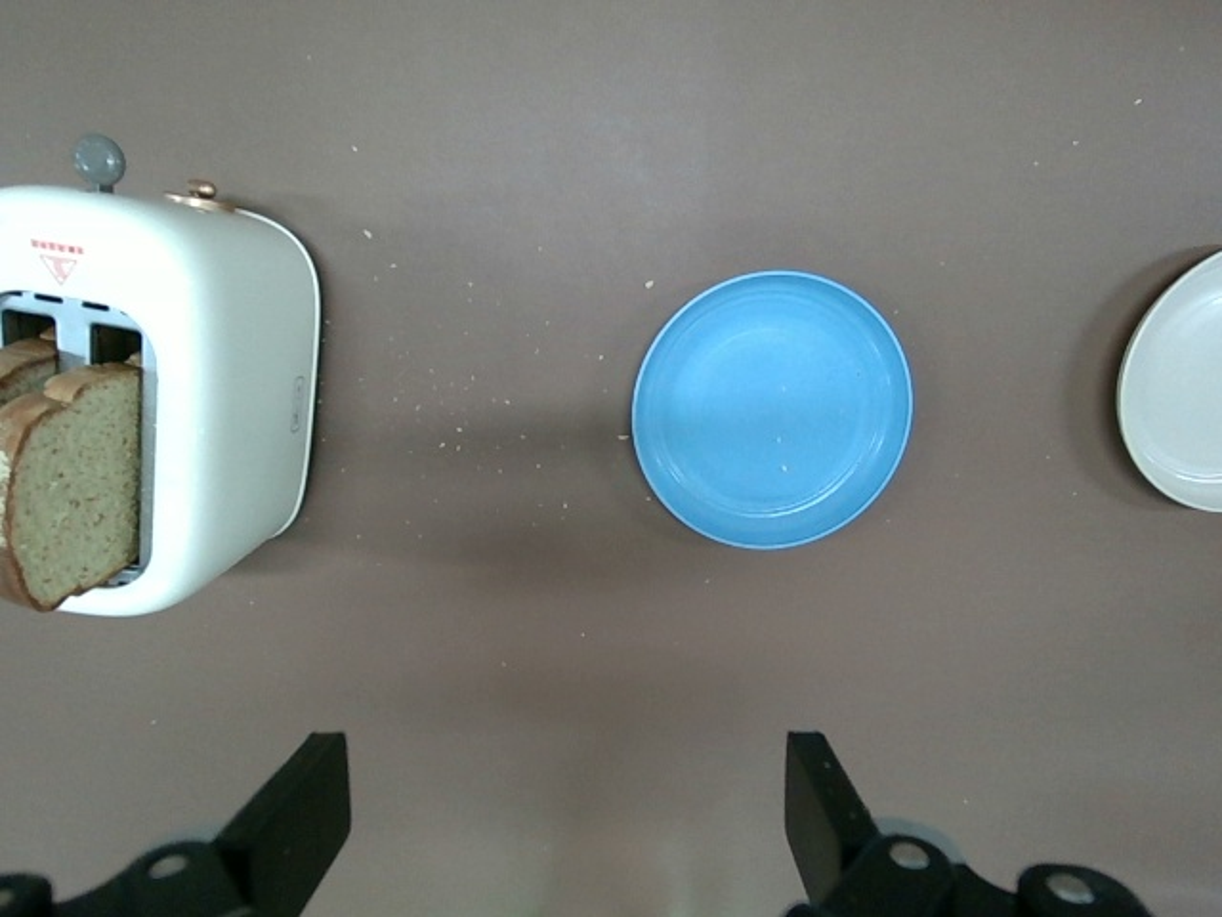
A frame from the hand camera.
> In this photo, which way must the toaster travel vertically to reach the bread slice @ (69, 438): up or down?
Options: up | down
down
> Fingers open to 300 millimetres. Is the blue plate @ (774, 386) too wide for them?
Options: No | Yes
No
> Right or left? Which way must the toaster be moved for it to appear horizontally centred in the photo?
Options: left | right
right
